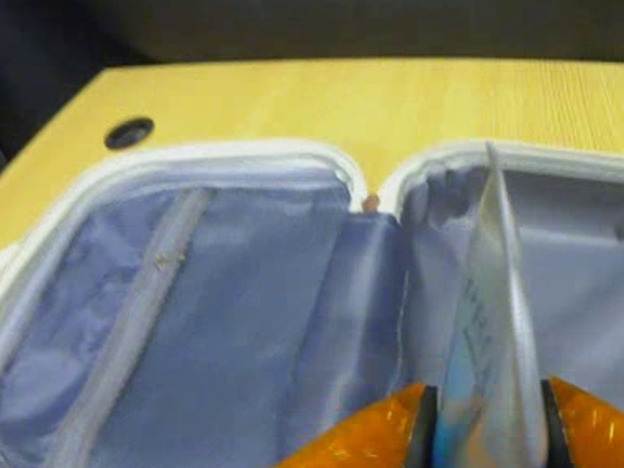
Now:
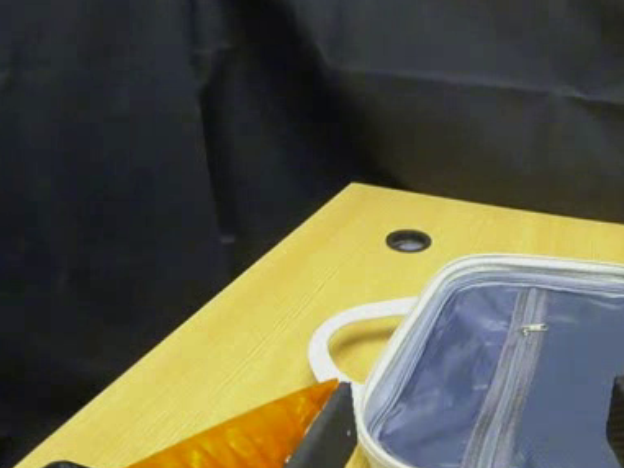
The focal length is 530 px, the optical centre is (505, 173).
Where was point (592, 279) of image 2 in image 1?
[277, 165]
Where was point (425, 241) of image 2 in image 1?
[148, 129]
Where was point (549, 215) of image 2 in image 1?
[311, 67]
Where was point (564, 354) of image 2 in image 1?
[212, 290]
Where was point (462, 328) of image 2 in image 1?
[95, 262]
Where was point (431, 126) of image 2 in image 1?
out of view
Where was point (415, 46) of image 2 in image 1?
out of view
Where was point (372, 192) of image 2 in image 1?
[121, 77]
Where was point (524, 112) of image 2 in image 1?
out of view
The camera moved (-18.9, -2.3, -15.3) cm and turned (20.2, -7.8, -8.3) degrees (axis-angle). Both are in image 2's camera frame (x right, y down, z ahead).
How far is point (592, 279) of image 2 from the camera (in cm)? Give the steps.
Same point in image 1: (277, 165)
Lens distortion: too large to triangulate
Estimated depth ≈ 46.5 cm
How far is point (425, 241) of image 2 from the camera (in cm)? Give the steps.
Same point in image 1: (148, 129)
Lens distortion: too large to triangulate
Estimated depth ≈ 62.4 cm
